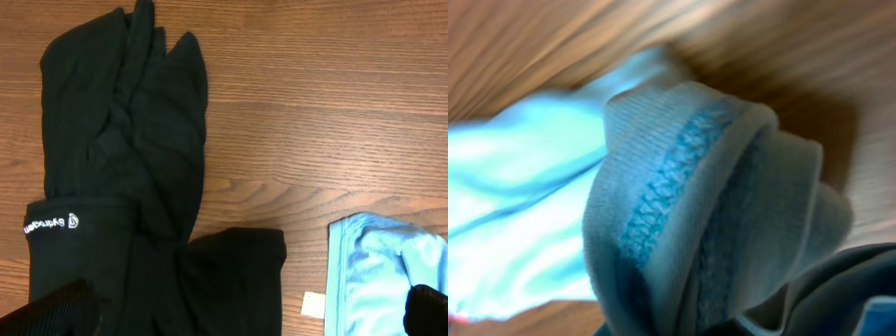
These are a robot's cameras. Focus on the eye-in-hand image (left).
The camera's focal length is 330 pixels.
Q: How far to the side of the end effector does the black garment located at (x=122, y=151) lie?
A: The left/right gap between the gripper fingers and the black garment located at (x=122, y=151) measures 141 millimeters left.
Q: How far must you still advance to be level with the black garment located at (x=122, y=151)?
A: The forward distance from the fingertips along the gripper's pointing direction to the black garment located at (x=122, y=151) is 261 millimeters.
